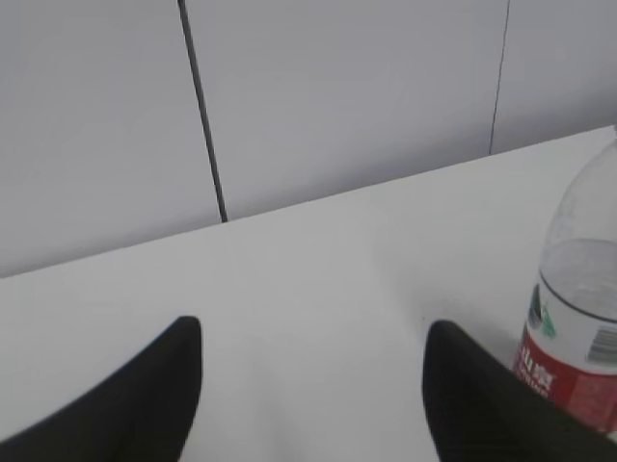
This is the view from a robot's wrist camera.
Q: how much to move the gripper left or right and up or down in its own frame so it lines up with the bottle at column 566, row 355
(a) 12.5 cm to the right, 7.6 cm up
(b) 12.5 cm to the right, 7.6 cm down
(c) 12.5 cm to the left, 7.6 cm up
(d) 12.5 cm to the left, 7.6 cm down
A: (b)
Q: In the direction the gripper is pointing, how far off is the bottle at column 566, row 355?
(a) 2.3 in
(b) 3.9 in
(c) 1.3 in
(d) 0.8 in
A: (b)
